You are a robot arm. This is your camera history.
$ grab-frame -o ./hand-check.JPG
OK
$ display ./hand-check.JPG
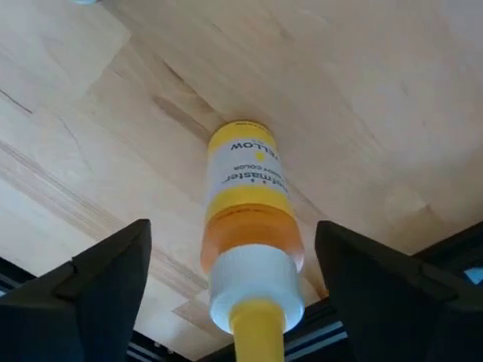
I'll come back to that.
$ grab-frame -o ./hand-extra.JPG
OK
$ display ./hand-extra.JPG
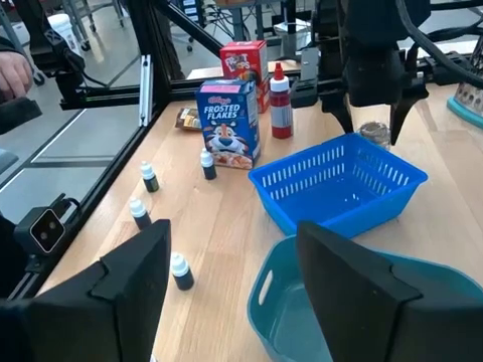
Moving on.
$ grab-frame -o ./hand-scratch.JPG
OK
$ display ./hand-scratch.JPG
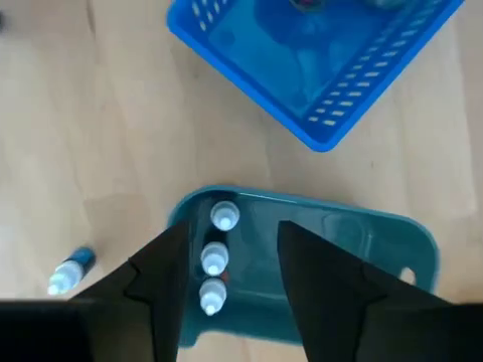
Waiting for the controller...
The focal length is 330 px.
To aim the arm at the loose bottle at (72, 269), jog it 102mm to the left and 80mm down.
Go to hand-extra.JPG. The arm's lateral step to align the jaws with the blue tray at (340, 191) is 158mm to the right.
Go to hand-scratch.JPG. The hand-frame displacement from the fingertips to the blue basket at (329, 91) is 72mm to the right, 35mm up and 132mm forward.
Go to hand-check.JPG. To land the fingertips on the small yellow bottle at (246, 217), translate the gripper 2mm to the right, 9mm up and 4mm back.
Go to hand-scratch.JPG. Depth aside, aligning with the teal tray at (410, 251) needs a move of 114mm to the right and 56mm down.
